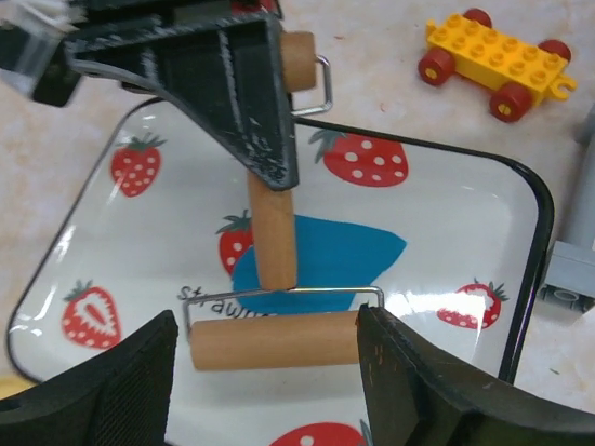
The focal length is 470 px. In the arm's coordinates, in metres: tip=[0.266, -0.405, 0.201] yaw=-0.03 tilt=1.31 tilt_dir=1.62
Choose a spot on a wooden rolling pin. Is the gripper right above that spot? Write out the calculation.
Wooden rolling pin: pixel (290, 340)
Going straight down, the gripper lands at: (349, 398)
Error right in the picture ≈ -0.022 m
Error up in the picture ≈ 0.022 m
Picture right, in the arm's axes = (cos(yaw), sin(yaw)) = (cos(-0.03), sin(-0.03)) = (1.000, -0.030)
Picture up, in the arm's axes = (-sin(yaw), cos(yaw)) = (0.030, 1.000)
Move = error right × picture right + error up × picture up = -0.022 × (1.000, -0.030) + 0.022 × (0.030, 1.000) = (-0.021, 0.023) m
Goal = tip + move = (0.266, -0.405) + (-0.021, 0.023) = (0.245, -0.382) m
Length of the move = √((-0.021)² + 0.023²) = 0.031 m
Lined up (within 0.02 m)? 0.031 ≥ 0.02, so no
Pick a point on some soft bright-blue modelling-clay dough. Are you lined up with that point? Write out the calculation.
Soft bright-blue modelling-clay dough: pixel (347, 251)
Going straight down, the gripper lands at: (349, 398)
Error right in the picture ≈ 0.006 m
Error up in the picture ≈ 0.103 m
Picture right, in the arm's axes = (cos(yaw), sin(yaw)) = (cos(-0.03), sin(-0.03)) = (1.000, -0.030)
Picture up, in the arm's axes = (-sin(yaw), cos(yaw)) = (0.030, 1.000)
Move = error right × picture right + error up × picture up = 0.006 × (1.000, -0.030) + 0.103 × (0.030, 1.000) = (0.009, 0.103) m
Goal = tip + move = (0.266, -0.405) + (0.009, 0.103) = (0.275, -0.302) m
Length of the move = √(0.009² + 0.103²) = 0.103 m
Lined up (within 0.02 m)? 0.103 ≥ 0.02, so no
